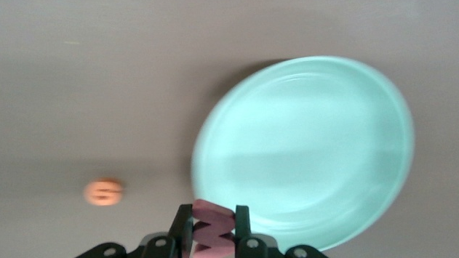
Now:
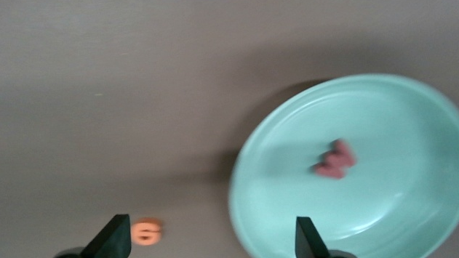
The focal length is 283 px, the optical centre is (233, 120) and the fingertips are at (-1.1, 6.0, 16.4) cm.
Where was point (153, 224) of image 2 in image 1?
[113, 183]
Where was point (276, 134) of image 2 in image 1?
[238, 110]
